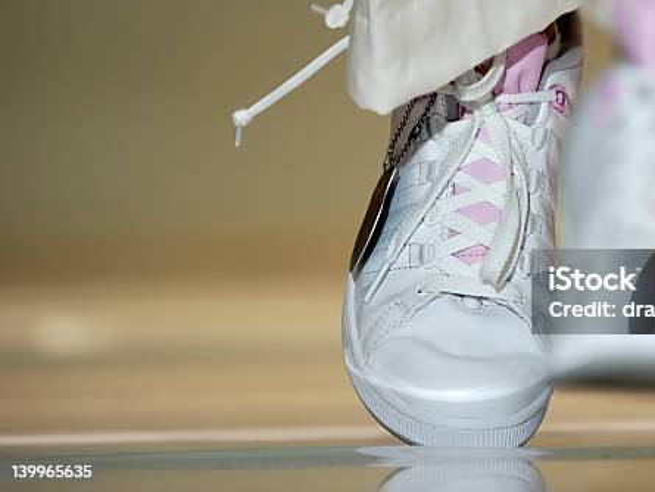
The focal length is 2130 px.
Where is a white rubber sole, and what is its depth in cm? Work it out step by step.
Location: (437, 424)
Edge pixels: (348, 371), (523, 444)
Size in the image = sqrt((523 - 348)^2 + (444 - 371)^2) = 190 px
True size: about 9.2 cm
Depth = focal length * true size / size in the image = 2130 * 9.2 / 190 = 103.1 cm
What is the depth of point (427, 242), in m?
1.092
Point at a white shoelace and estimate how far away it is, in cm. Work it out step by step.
Location: (479, 190)
Edge pixels: (449, 293), (502, 55)
Size in the image = sqrt((502 - 449)^2 + (293 - 55)^2) = 244 px
True size: about 12.3 cm
Depth = focal length * true size / size in the image = 2130 * 12.3 / 244 = 107.4 cm
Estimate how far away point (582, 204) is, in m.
0.830
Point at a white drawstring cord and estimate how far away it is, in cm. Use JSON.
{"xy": [305, 72], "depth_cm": 110.3}
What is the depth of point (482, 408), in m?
1.015
